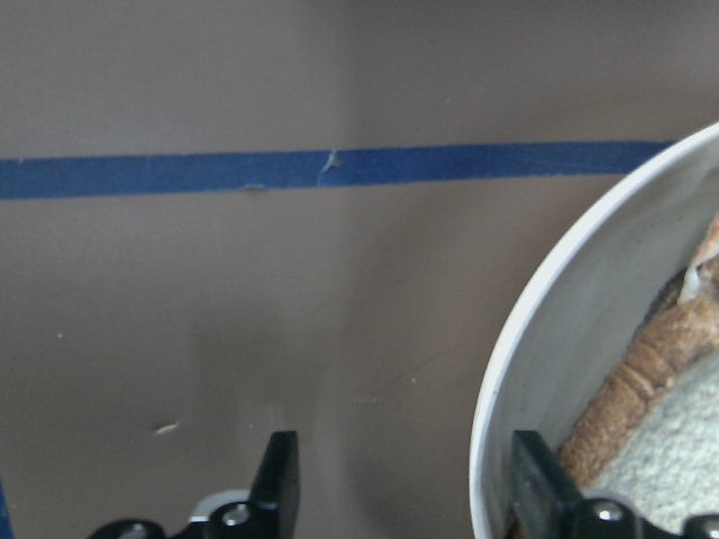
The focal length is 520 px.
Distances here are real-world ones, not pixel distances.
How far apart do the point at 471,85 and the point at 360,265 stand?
2.33 inches

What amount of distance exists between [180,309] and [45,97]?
0.061 m

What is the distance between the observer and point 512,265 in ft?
0.530

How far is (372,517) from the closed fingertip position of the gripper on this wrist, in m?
0.032

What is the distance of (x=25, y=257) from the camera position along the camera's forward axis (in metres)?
0.132

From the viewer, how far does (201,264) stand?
5.58 inches

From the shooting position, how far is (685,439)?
0.163 m

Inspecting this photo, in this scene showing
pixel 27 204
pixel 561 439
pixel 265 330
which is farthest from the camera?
pixel 561 439

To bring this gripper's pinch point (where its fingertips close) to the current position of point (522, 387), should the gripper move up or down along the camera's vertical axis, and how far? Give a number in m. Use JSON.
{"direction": "up", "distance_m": 0.021}

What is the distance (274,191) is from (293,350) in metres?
0.047

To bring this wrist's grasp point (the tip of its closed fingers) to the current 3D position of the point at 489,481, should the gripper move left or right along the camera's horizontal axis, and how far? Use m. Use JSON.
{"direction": "right", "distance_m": 0.025}

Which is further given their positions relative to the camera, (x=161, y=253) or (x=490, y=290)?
(x=490, y=290)

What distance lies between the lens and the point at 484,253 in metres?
0.159

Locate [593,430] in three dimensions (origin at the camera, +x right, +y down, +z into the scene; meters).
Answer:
(0.065, 0.045, 0.146)

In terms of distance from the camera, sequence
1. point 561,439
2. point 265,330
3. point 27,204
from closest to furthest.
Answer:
point 27,204 → point 265,330 → point 561,439

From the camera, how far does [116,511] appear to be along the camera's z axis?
15.6cm

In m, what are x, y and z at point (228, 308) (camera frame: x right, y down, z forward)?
(-0.038, 0.010, 0.147)

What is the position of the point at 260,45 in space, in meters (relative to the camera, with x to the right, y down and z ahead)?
(-0.026, -0.057, 0.131)

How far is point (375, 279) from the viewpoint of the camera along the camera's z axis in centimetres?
15.4

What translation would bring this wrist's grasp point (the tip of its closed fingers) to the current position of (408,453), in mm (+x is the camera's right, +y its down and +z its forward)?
(3, 3, 12)

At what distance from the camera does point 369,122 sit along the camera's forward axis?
0.142 meters

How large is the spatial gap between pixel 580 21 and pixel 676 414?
0.396 feet

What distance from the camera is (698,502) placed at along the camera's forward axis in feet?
0.558

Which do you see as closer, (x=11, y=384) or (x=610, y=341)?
(x=11, y=384)

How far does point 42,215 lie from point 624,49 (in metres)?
0.166

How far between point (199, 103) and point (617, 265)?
0.423ft
